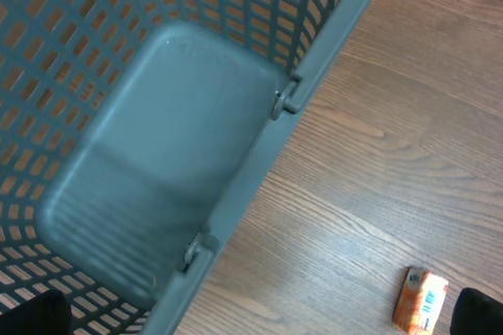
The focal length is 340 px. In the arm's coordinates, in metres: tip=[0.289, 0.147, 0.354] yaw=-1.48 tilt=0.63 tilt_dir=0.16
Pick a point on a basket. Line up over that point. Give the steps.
Basket: at (108, 109)
Spot straight below the gripper: (263, 262)
Offset right in the image ≈ -0.214 m
Offset up in the image ≈ 0.206 m
Image right, in the arm's axes = (cos(yaw), sin(yaw)) = (cos(-1.48), sin(-1.48)) = (0.091, -0.996)
Image up, in the arm's axes = (-sin(yaw), cos(yaw)) = (0.996, 0.091)
Move = offset right × image right + offset up × image up = -0.214 × (0.091, -0.996) + 0.206 × (0.996, 0.091) = (0.186, 0.232) m
Target = tip + move = (0.289, 0.147) + (0.186, 0.232) = (0.475, 0.379) m
Length of the move = √(0.186² + 0.232²) = 0.297 m
Lined up to begin with (within 0.02 m)? 0.297 ≥ 0.02, so no
